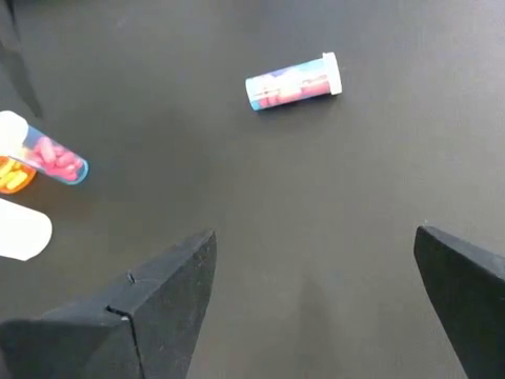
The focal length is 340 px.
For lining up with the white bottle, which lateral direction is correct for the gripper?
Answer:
left
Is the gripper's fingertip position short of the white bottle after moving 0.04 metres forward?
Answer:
yes
